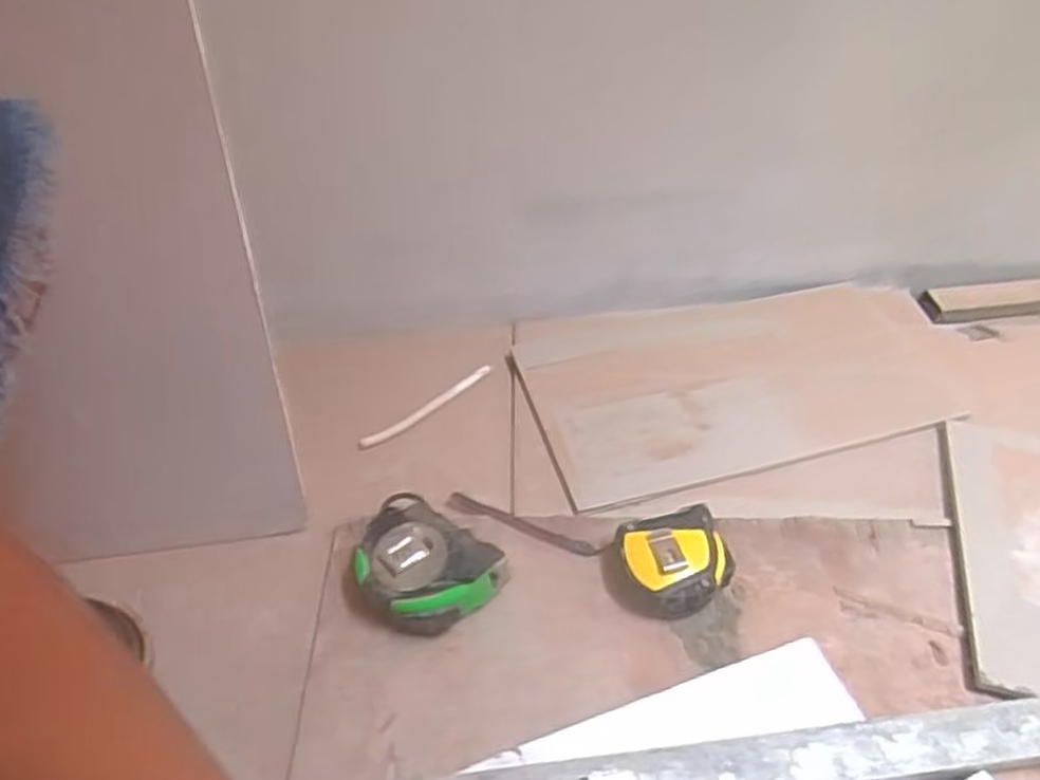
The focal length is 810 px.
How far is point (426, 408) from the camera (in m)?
0.70
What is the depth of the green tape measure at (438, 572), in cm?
56.8
